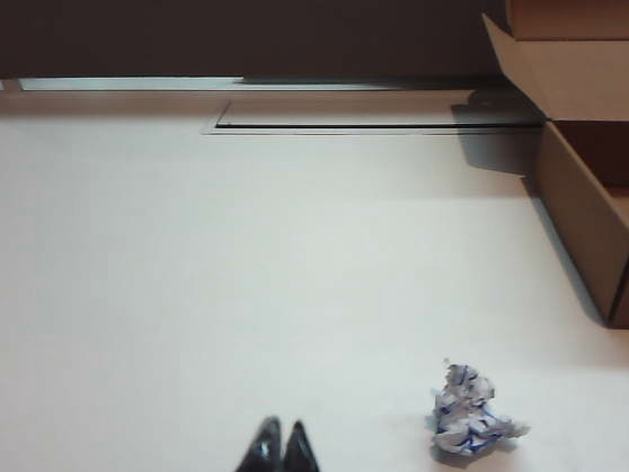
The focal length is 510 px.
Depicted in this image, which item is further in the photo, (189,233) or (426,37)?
(426,37)

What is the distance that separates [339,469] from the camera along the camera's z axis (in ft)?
0.782

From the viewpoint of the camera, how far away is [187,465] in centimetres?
24.4

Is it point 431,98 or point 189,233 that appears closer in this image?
point 189,233

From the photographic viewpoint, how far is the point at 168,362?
301 mm

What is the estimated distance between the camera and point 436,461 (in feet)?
0.783

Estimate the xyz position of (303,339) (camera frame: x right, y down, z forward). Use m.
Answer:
(-0.006, 0.063, 0.310)

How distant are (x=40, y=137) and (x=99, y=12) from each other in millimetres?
193

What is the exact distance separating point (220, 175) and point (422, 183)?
19.5 cm

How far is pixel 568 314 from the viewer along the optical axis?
31.7 cm

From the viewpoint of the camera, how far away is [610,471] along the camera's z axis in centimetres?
23.0

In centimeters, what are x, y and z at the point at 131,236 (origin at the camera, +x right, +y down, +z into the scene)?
(-14.6, 0.0, 41.7)

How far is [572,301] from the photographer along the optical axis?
32.8 cm

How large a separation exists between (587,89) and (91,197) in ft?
1.531

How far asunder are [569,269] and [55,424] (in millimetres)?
332

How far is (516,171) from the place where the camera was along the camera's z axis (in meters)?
0.483

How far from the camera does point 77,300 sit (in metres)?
0.353

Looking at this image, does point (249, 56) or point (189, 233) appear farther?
point (249, 56)

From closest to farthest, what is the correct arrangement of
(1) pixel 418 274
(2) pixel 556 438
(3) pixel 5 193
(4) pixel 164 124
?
(2) pixel 556 438 → (1) pixel 418 274 → (3) pixel 5 193 → (4) pixel 164 124

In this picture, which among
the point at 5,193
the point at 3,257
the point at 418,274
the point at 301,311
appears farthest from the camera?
the point at 5,193

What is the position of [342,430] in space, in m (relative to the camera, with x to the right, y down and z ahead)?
(0.014, 0.097, 0.255)

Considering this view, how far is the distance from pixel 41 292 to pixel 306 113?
15.02 inches

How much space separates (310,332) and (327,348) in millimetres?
17
